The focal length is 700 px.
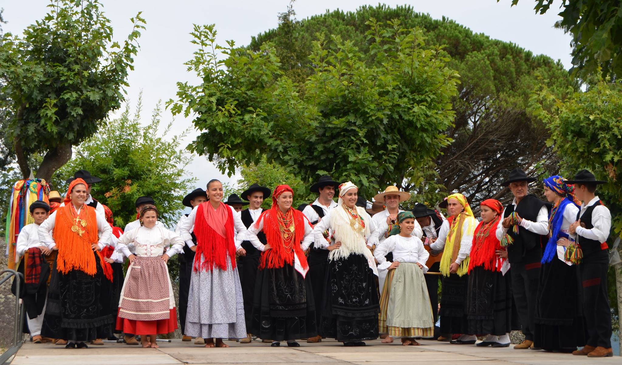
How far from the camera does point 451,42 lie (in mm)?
26797

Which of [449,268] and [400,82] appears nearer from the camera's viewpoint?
[449,268]

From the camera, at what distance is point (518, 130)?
2489 centimetres

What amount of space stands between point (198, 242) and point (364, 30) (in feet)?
68.4

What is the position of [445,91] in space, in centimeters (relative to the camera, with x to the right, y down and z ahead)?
(213, -145, 1110)

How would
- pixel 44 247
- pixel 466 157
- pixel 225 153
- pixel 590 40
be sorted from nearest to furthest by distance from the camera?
pixel 590 40 → pixel 44 247 → pixel 225 153 → pixel 466 157

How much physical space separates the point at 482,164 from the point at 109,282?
18769 mm

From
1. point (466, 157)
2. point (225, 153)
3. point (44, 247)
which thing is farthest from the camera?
point (466, 157)

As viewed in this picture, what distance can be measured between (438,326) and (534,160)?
14.8 m

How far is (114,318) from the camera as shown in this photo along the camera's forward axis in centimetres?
887

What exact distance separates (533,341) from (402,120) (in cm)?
437

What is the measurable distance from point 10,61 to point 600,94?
10765 mm

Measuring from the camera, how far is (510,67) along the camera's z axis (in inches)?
1030

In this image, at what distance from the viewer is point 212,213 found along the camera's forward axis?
845 cm

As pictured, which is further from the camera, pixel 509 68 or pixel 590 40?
pixel 509 68

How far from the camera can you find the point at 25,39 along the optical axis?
12.0m

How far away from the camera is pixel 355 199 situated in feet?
28.9

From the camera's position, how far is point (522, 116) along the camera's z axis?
24.7m

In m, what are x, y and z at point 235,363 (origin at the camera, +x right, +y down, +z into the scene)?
(-0.67, 1.61, 6.22)

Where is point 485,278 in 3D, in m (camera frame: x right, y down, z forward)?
(2.17, 1.20, 8.73)

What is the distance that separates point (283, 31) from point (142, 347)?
20518 mm

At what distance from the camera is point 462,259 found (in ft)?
29.9

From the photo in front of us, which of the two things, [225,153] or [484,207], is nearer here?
[484,207]
